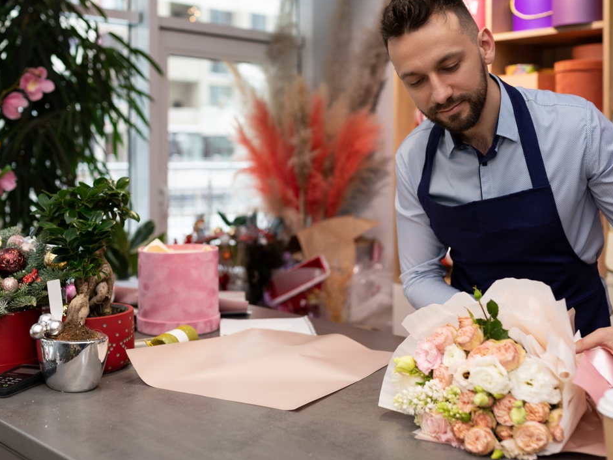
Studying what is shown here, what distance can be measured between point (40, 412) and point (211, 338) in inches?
17.3

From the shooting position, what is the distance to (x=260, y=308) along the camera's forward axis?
7.00 feet

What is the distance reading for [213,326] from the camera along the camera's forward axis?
176cm

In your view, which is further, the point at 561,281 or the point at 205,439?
the point at 561,281

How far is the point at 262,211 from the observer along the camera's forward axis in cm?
405

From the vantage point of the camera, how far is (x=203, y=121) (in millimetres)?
4295

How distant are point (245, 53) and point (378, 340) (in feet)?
10.0

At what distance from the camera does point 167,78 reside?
161 inches

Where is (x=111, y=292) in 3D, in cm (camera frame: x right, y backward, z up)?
(-40, -149, -13)

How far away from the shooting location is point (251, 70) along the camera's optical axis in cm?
447

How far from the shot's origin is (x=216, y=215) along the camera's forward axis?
442 cm

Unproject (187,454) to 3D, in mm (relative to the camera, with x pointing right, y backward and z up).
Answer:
(-170, -1025, -320)

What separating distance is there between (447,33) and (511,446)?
0.84m

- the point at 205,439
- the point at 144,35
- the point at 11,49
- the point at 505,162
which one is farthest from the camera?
the point at 144,35

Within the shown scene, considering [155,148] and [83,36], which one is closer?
[83,36]

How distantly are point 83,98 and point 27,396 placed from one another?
2.06 m

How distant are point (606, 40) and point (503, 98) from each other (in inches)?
42.9

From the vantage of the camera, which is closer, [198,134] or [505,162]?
[505,162]

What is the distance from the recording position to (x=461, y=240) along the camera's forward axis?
66.0 inches

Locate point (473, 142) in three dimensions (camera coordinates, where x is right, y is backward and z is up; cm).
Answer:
(39, -164, 20)

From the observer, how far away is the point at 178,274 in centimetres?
170

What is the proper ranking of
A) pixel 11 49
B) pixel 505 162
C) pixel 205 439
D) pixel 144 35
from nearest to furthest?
1. pixel 205 439
2. pixel 505 162
3. pixel 11 49
4. pixel 144 35

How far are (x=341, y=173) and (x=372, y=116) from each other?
1.17ft
